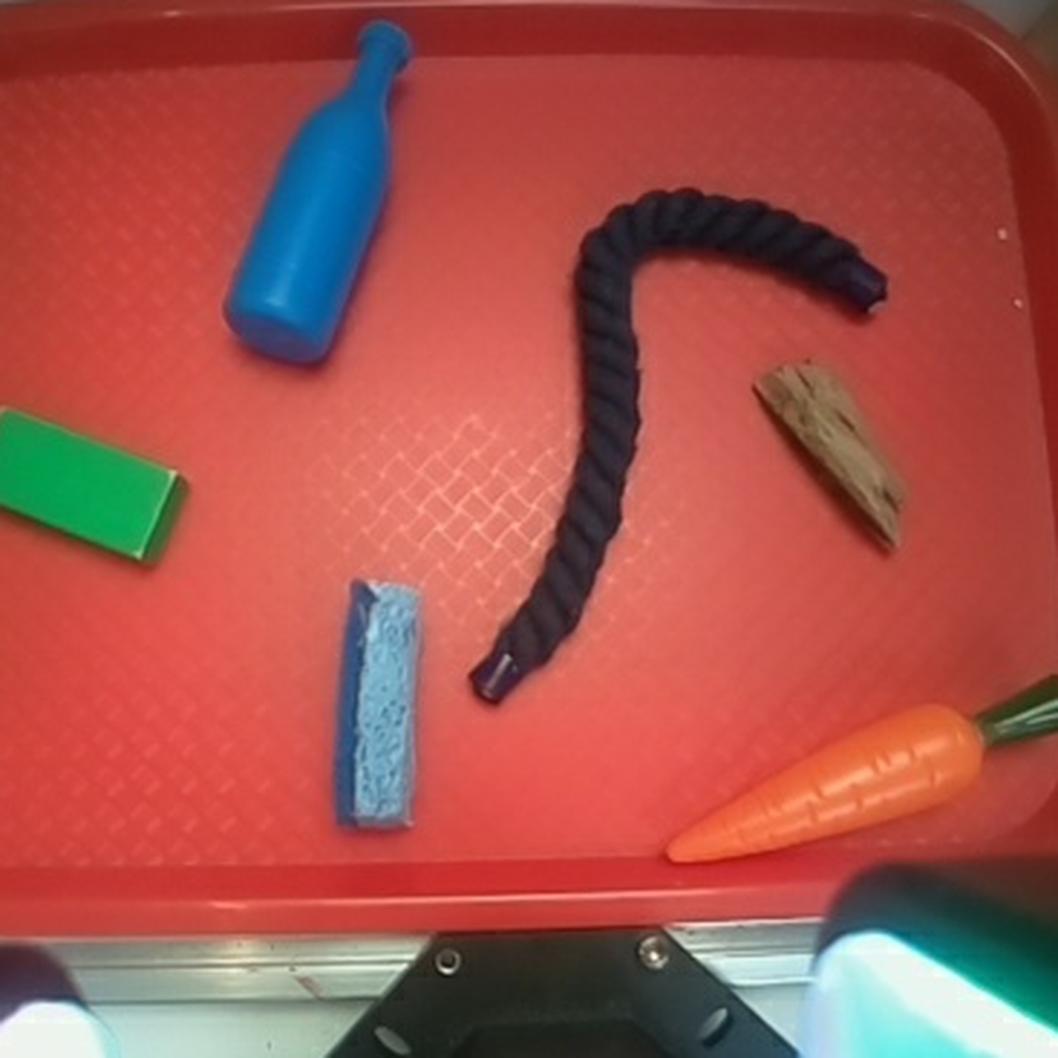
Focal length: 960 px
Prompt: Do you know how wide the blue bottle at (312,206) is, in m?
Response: 0.03 m.

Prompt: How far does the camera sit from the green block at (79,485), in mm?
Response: 289 mm.

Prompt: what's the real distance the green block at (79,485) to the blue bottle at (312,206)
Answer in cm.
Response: 11 cm.

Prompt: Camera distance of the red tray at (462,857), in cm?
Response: 29 cm.

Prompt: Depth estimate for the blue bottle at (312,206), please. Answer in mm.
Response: 277 mm.

